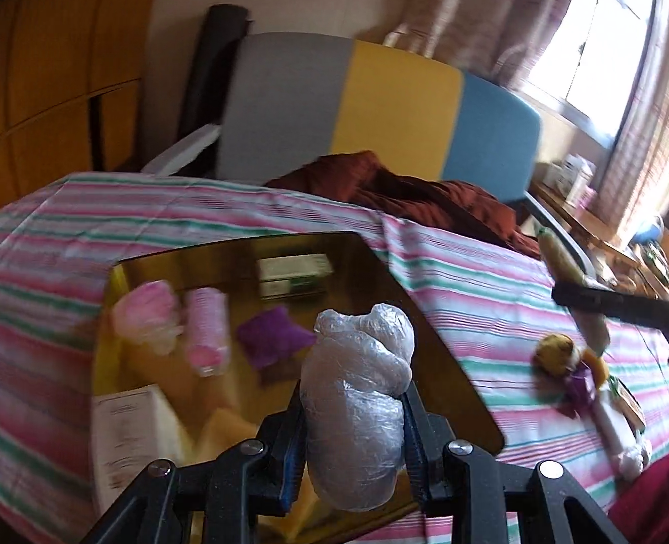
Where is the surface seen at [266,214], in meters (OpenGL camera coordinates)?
(-0.103, 0.088, -0.461)

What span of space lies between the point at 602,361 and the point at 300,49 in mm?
1103

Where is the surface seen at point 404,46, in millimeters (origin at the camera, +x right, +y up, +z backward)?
(248, 886, -952)

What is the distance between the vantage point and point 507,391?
0.916 feet

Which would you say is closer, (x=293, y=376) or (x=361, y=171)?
(x=293, y=376)

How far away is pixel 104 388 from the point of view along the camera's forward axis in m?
0.175

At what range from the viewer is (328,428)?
82 mm

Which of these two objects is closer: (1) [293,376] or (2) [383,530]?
(2) [383,530]

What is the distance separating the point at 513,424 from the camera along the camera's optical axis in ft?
0.805

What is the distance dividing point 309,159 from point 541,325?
838mm

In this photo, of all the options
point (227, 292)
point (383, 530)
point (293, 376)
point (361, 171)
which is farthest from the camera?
point (361, 171)

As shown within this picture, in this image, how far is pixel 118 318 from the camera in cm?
22.3

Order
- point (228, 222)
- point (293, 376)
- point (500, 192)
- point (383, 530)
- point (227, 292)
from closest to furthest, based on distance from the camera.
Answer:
point (383, 530), point (293, 376), point (227, 292), point (228, 222), point (500, 192)

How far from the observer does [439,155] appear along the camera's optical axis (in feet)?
3.169

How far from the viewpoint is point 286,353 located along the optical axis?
0.824 ft

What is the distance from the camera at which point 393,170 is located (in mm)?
995

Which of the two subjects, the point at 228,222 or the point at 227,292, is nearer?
the point at 227,292

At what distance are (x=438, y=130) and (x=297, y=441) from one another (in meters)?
1.061

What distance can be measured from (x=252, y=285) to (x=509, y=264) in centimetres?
45.1

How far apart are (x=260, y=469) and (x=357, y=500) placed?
30mm

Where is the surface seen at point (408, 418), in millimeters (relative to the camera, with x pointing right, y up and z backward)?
(23, -45, -86)

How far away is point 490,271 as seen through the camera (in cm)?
47.4

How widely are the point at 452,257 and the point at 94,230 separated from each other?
1.871ft
